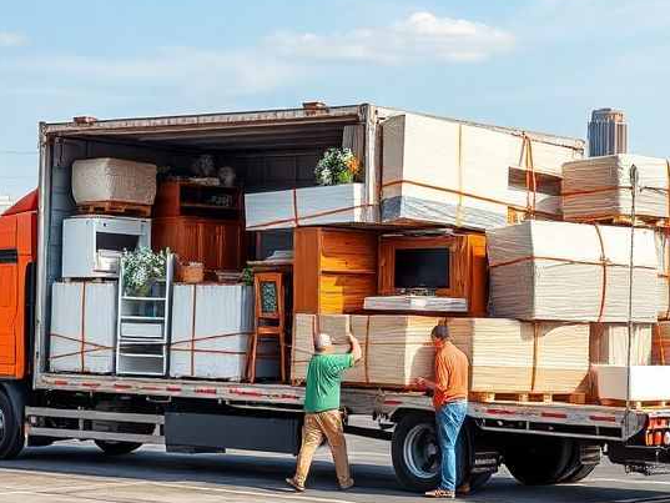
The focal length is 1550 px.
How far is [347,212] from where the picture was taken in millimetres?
15720

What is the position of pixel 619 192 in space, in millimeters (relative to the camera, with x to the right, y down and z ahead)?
(2901, -598, 15724)

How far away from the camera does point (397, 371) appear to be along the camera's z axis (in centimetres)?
1532

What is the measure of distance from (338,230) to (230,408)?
2.62m

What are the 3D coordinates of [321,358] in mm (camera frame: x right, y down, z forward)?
(-136, 1064, 15372)

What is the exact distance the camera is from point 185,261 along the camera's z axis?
61.9 feet

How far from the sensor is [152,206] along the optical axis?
63.6 feet

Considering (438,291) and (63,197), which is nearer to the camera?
(438,291)

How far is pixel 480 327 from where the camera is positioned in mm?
14916

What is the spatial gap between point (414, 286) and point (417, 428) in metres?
1.65

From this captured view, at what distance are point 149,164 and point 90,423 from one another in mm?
3238

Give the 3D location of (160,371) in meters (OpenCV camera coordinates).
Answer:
(-2.02, 1.38, 17.95)

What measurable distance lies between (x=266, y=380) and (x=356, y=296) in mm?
1510

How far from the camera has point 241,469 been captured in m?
18.2

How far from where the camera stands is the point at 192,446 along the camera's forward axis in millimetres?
17368

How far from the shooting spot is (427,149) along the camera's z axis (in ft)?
50.9

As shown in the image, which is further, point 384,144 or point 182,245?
point 182,245

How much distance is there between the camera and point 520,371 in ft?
49.4

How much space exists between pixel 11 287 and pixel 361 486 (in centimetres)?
564

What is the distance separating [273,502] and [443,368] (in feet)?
6.63
